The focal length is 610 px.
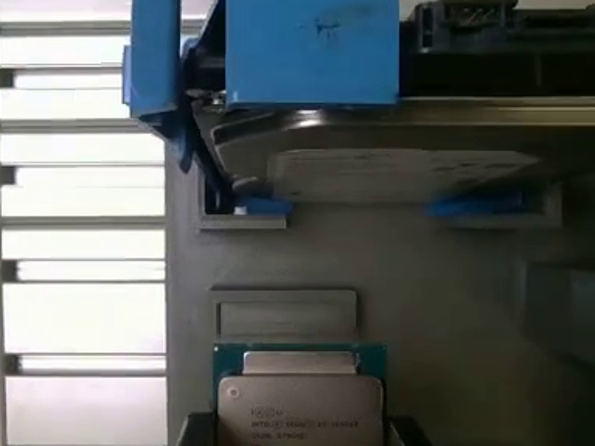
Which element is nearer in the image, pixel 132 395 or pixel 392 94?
pixel 392 94

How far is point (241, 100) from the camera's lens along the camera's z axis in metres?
0.092

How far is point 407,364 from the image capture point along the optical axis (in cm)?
24.8

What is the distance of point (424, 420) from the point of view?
0.248 m

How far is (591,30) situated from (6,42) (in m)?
0.226

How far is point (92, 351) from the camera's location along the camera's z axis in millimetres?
248

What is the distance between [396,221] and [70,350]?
14.5 centimetres

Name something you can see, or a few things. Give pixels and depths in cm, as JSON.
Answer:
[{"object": "hard drive", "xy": [437, 153], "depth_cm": 13.1}]

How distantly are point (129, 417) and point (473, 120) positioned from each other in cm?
20.1

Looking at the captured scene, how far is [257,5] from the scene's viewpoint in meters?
0.094

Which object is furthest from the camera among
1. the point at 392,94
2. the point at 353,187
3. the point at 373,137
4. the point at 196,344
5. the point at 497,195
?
the point at 196,344

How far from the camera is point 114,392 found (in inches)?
9.77

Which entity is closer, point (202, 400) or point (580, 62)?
point (580, 62)

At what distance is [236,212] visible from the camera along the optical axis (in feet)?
0.784

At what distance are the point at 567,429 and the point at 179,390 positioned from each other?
158 millimetres

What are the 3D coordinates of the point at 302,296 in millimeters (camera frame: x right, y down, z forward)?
(2, 29, 238)

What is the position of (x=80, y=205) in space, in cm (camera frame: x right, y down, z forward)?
(-9.0, -0.7, 24.9)

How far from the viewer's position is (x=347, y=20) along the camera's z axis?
0.093m
